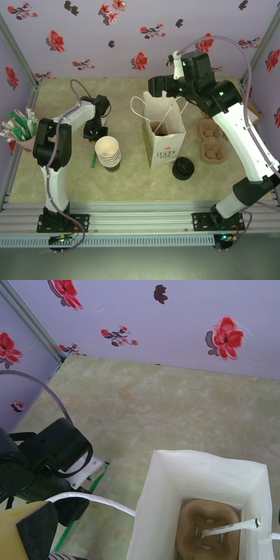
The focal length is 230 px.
Q: Figure out the distance from the fingertips to the brown carrier at column 205, row 531. Use centimeters. Number only.
A: 34.6
